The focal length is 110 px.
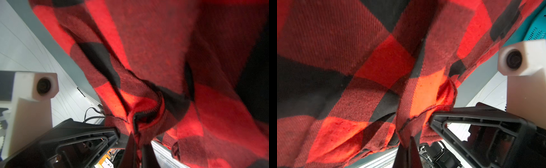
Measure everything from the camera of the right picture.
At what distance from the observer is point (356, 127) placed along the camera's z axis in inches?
3.82

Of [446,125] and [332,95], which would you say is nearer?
[332,95]

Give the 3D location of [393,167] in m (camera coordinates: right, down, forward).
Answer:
(-0.011, 0.047, 0.064)

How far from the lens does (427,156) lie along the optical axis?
0.46m

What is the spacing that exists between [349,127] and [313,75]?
5.4 cm

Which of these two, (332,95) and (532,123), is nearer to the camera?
(332,95)

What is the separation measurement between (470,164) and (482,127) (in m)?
0.04

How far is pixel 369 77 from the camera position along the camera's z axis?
0.262 ft

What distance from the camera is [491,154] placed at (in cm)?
12.0

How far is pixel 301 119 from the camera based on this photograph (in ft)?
0.21

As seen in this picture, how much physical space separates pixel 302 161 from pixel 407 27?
0.12 metres

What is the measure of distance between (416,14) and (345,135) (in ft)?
0.35

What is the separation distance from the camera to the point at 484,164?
0.12 metres

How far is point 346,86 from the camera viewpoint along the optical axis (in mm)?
73

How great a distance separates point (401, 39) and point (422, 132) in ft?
0.34

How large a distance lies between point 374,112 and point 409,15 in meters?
0.08

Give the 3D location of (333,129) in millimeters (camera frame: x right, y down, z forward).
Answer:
(-63, 34, 84)

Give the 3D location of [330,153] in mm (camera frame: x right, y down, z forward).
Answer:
(-78, 63, 100)

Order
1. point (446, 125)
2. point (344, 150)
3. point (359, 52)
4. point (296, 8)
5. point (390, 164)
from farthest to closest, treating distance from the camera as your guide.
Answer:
point (390, 164) → point (446, 125) → point (344, 150) → point (359, 52) → point (296, 8)

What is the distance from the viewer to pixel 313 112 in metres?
0.07

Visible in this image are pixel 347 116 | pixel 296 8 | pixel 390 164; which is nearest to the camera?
pixel 296 8

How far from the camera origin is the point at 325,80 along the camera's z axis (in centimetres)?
6.3
